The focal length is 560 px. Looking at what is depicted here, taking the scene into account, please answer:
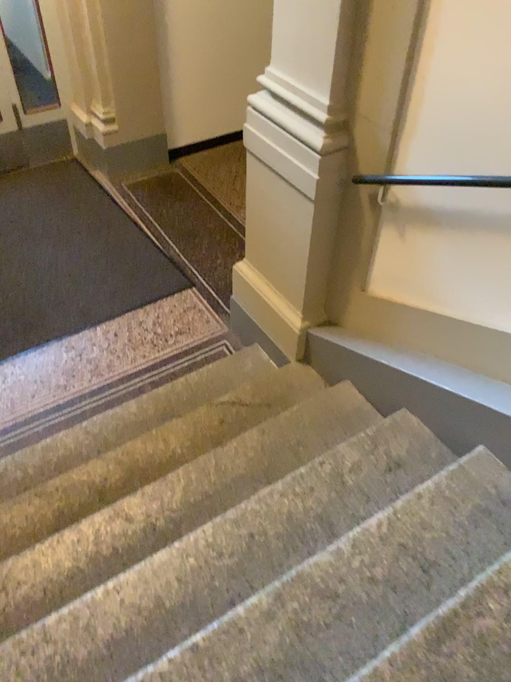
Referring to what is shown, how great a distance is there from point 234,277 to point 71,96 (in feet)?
7.91

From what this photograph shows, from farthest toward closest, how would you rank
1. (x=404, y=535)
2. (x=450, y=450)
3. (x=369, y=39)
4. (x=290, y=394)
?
(x=290, y=394) > (x=450, y=450) > (x=369, y=39) > (x=404, y=535)

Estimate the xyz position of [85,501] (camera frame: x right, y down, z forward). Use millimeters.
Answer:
(-679, 670, 2266)

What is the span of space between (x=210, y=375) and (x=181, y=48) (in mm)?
2746

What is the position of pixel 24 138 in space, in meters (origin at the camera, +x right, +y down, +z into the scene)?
(-1.84, -1.56, 4.52)

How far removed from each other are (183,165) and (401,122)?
313 centimetres

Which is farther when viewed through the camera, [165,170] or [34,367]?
[165,170]

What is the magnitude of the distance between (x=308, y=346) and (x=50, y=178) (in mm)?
2934

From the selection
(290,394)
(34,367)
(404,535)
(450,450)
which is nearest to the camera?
(404,535)

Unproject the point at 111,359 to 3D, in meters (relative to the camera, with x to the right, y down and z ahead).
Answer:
(-0.80, 0.15, 3.18)

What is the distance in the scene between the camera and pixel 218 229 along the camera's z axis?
4.15 metres

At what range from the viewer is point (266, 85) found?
2314 millimetres

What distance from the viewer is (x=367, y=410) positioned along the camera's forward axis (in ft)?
7.93

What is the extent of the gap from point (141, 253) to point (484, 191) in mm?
2619

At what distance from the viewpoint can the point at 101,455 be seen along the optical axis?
99.6 inches

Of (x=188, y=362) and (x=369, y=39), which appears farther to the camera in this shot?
(x=188, y=362)

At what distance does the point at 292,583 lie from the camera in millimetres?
1598

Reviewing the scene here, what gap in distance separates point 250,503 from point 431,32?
1.61m

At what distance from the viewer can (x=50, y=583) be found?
1.89 m

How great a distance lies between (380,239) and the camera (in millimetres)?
2250

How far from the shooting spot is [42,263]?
12.4ft

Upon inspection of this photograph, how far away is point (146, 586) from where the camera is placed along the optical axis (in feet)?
5.69

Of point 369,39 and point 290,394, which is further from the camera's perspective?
point 290,394
